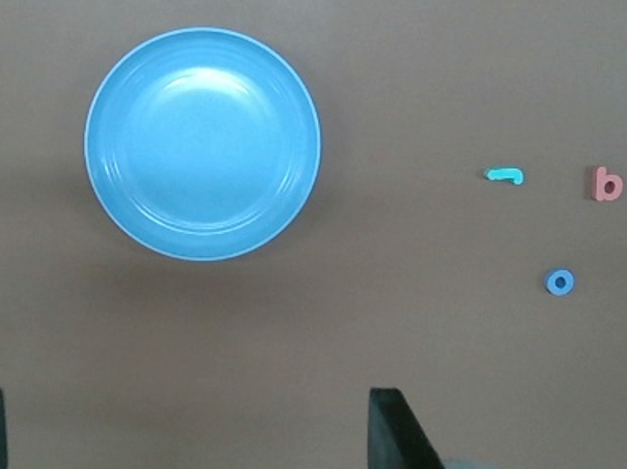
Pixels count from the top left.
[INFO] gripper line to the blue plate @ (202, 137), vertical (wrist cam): Up by 0.057 m.
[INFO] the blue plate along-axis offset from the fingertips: 0.377 m.
